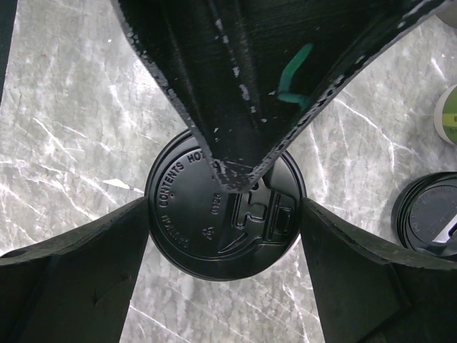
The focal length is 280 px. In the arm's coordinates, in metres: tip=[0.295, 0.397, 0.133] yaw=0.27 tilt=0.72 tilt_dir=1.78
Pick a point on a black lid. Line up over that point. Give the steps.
Black lid: at (218, 235)
Spot straight below the gripper: (223, 204)
Error right in the image ≈ -0.003 m
Error up in the image ≈ -0.016 m
Image right, in the arm's axes = (cos(yaw), sin(yaw)) = (cos(0.27), sin(0.27)) = (0.964, 0.267)
Image up, in the arm's axes = (-sin(yaw), cos(yaw)) = (-0.267, 0.964)
Move = error right × image right + error up × image up = -0.003 × (0.964, 0.267) + (-0.016) × (-0.267, 0.964) = (0.001, -0.016) m
Target = tip + move = (0.295, 0.397) + (0.001, -0.016) = (0.296, 0.381) m
Distance to move = √(0.001² + (-0.016)²) = 0.016 m
Lined up to begin with (within 0.02 m)? 0.016 < 0.02, so yes
